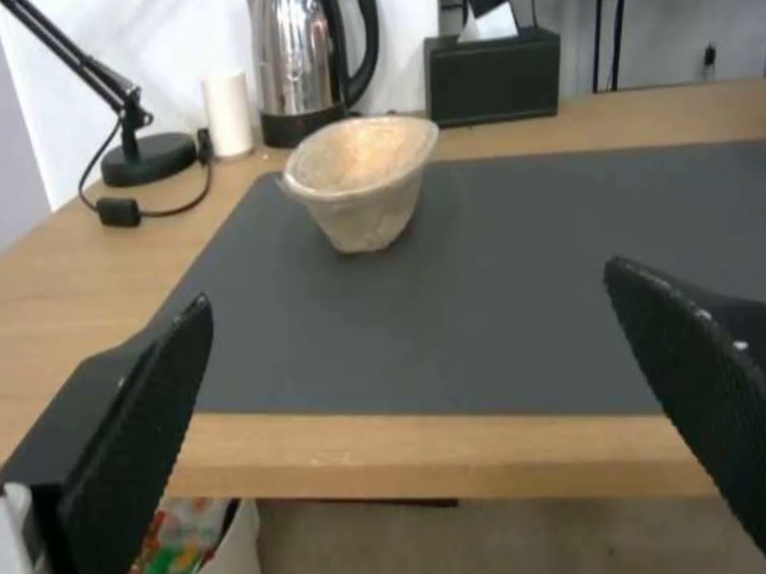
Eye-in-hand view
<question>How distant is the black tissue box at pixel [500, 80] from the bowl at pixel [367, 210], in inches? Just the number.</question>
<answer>17.2</answer>
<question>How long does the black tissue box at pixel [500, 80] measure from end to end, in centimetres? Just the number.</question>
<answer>20.3</answer>
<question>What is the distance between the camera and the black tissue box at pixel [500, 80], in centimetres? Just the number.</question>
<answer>75.8</answer>
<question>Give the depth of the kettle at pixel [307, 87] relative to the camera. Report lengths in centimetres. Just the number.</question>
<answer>75.6</answer>
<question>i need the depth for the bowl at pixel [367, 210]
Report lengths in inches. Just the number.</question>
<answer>16.3</answer>
